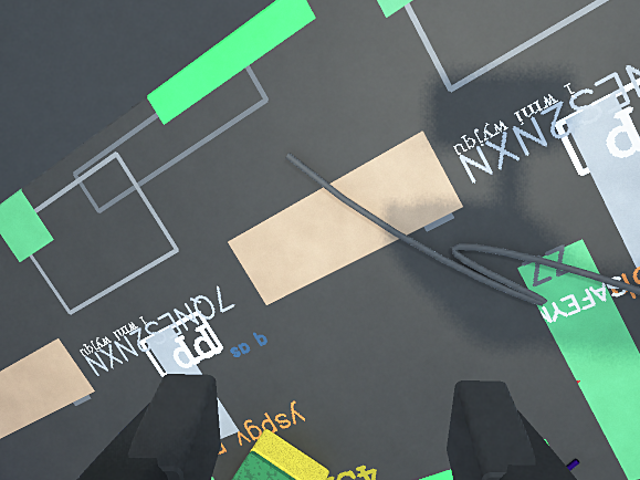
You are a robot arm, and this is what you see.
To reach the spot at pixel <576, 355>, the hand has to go right.
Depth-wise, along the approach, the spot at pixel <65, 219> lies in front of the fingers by 14 in.
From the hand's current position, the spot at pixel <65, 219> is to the left.
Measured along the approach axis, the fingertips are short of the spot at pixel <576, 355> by 10 in.
